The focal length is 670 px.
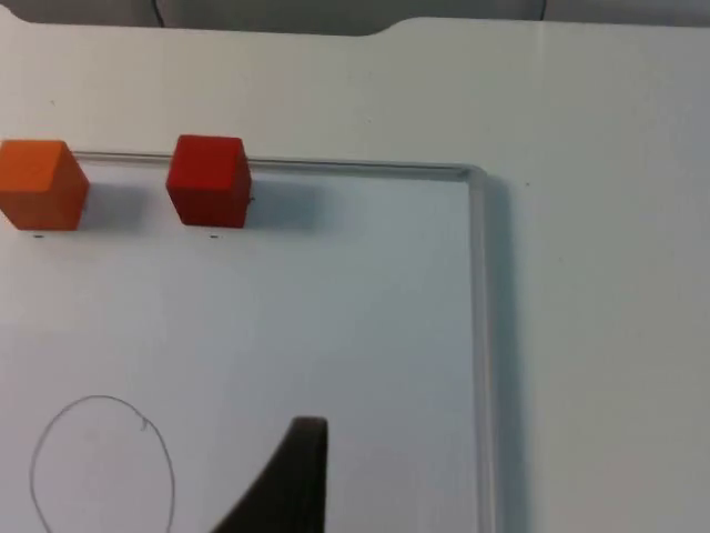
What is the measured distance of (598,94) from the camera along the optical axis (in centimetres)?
58.6

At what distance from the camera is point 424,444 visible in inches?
17.56

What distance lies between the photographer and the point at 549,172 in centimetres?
55.0

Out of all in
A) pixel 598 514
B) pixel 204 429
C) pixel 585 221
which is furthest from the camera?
pixel 585 221

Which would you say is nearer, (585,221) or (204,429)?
(204,429)

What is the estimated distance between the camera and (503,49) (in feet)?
2.031

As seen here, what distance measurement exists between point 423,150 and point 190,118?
0.207 metres

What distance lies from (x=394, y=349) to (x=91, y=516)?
22.5 cm

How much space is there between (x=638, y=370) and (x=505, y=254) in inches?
4.87

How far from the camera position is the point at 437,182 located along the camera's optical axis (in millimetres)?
545

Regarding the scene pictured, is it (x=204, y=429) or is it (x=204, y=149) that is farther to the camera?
(x=204, y=149)

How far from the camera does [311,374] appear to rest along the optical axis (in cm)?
47.2

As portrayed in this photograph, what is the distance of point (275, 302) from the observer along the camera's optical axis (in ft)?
1.640

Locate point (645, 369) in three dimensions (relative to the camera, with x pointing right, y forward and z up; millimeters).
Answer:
(199, 466, -57)

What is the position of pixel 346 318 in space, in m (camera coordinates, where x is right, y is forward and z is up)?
(-0.006, 0.491, -0.024)

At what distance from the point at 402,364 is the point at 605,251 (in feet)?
0.590

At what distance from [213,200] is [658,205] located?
341 millimetres

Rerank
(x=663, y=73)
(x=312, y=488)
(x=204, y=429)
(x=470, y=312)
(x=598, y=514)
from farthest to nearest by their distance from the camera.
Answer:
(x=663, y=73) > (x=470, y=312) > (x=204, y=429) > (x=598, y=514) > (x=312, y=488)

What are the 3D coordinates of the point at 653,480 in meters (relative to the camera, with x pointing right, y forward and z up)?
(0.189, 0.431, -0.123)

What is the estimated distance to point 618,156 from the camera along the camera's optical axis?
554 millimetres

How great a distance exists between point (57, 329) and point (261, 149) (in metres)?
0.217

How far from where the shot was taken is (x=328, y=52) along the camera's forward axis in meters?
0.629
